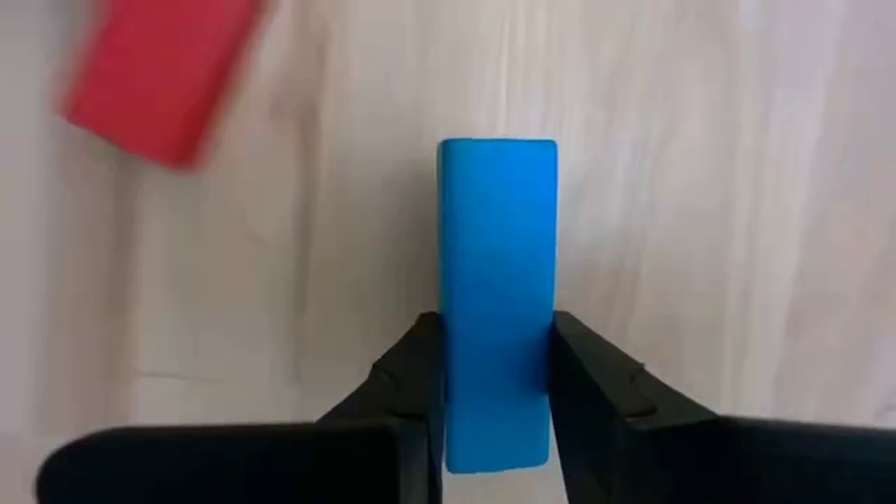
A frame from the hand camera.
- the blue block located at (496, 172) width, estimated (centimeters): 2.2
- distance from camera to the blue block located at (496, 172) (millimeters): 86
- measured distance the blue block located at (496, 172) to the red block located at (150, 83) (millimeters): 82
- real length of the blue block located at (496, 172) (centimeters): 6.7
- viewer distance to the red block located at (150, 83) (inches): 4.0
